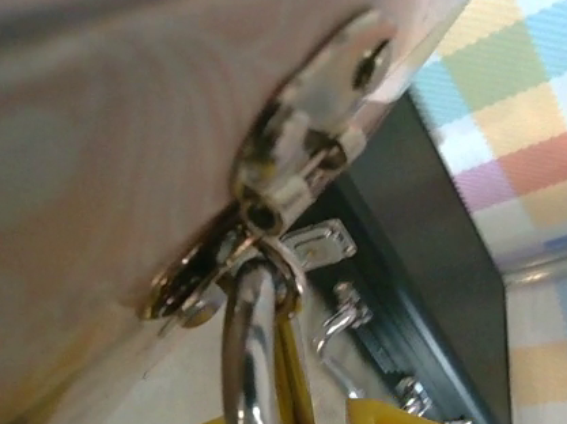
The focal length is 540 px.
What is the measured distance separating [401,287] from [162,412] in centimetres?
16.4

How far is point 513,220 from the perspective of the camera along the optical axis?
2.496 ft

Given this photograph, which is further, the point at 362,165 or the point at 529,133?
the point at 529,133

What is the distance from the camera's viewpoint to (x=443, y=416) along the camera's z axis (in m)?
0.383

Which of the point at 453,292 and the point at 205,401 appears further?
the point at 453,292

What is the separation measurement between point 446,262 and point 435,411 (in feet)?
0.359

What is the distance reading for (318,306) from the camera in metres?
0.344

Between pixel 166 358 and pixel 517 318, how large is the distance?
0.722 metres

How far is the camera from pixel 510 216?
755mm

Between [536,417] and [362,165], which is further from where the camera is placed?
[536,417]

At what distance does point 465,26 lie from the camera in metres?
0.526

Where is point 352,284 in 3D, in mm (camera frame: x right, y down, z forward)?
(43, 45, 330)

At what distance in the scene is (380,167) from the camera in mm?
337

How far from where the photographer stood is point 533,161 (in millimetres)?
665

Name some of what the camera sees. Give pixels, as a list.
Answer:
- pink tin (87,102)

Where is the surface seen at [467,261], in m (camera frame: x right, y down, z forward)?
(0.157, 0.042, 0.448)

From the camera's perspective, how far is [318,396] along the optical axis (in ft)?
1.060

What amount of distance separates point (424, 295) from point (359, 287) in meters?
0.046
